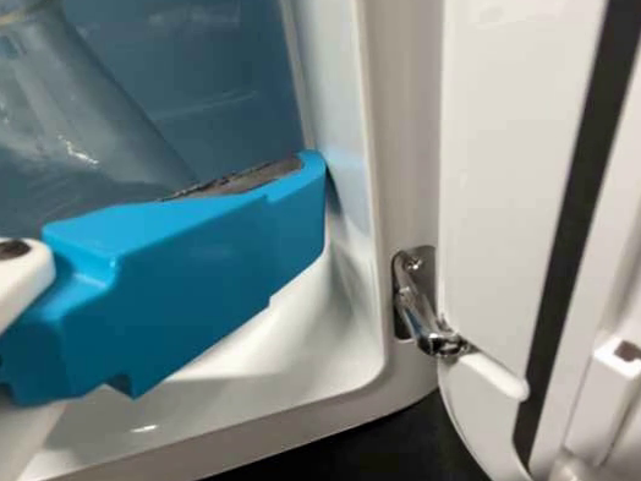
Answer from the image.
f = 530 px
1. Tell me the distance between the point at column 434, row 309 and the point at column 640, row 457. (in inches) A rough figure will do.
Roughly 2 inches.
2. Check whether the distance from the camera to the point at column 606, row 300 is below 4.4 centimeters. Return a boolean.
False
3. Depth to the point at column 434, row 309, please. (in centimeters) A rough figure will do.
Roughly 14 centimeters.
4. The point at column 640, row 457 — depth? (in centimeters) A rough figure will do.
Roughly 11 centimeters.
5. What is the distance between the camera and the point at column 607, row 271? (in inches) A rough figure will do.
Roughly 4 inches.
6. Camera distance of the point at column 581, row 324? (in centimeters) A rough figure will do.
Roughly 10 centimeters.
